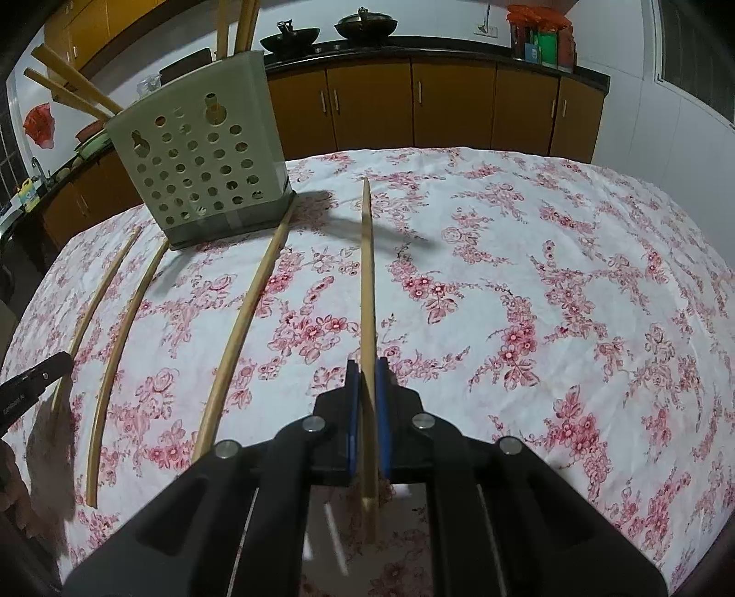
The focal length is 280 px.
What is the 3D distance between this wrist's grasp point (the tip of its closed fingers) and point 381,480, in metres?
0.049

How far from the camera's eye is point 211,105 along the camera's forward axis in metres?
0.131

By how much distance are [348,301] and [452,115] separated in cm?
133.7

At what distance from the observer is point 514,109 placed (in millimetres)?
1021

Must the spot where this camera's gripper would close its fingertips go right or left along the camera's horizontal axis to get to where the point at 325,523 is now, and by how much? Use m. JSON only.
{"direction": "left", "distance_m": 0.017}

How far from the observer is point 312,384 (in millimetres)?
129

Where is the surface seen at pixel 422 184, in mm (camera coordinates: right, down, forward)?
(54, -108, 246)

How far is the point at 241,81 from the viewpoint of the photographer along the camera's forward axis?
12.4 cm

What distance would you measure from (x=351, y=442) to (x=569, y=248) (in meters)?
0.213

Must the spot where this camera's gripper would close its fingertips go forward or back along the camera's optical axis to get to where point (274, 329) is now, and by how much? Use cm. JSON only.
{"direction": "forward", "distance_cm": 2.3}

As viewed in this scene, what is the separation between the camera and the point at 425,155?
28.9cm

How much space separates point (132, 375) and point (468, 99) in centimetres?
146.6

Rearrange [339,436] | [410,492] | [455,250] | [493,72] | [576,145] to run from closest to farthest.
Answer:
1. [339,436]
2. [410,492]
3. [455,250]
4. [493,72]
5. [576,145]

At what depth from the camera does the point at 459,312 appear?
0.149 meters

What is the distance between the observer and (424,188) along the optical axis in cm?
24.0

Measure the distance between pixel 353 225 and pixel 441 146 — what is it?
4.231ft

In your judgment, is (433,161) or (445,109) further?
(445,109)

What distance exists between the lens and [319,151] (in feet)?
4.027

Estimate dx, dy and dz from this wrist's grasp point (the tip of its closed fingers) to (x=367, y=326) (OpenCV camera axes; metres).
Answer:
(0.000, -0.023, 0.017)

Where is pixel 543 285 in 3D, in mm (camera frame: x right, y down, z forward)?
(114, -9, 156)

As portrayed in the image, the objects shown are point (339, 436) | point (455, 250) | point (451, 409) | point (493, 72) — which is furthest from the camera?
point (493, 72)

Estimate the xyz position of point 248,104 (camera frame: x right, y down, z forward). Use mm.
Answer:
(-76, -126, 138)

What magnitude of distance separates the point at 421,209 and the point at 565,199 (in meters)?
0.167

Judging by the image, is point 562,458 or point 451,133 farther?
point 451,133

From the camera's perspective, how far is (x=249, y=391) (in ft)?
0.421

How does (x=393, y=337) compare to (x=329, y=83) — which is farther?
(x=329, y=83)

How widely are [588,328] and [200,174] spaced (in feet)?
0.934
